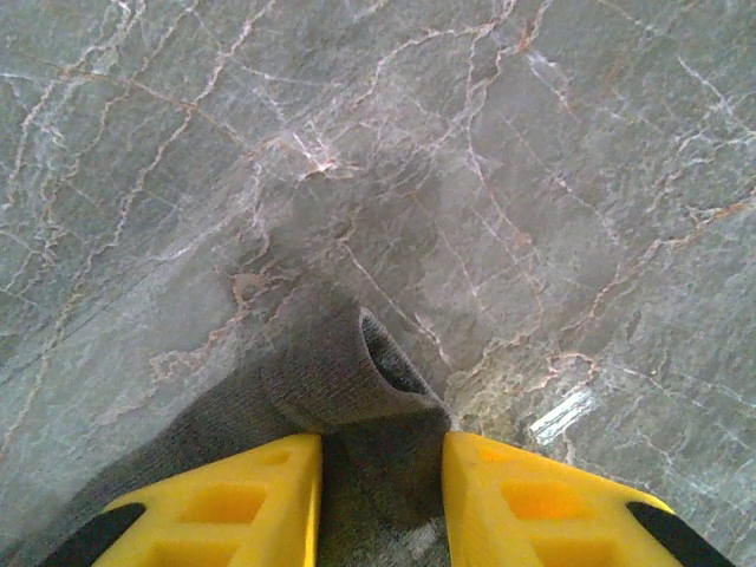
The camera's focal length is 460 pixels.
[request] How far the fingers are from the cloth @ [343, 383] (centimetres)?
[reply] 1.7
